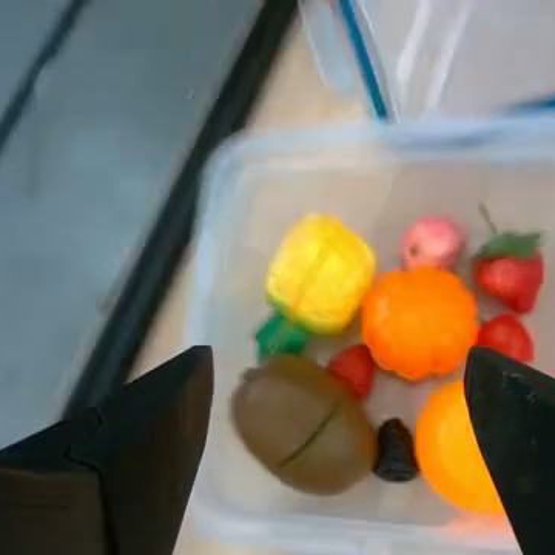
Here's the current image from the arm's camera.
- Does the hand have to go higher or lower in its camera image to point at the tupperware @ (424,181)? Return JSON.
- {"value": "up"}
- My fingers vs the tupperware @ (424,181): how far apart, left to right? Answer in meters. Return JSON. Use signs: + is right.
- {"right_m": 0.060}
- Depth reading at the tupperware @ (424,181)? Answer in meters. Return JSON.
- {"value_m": 0.277}
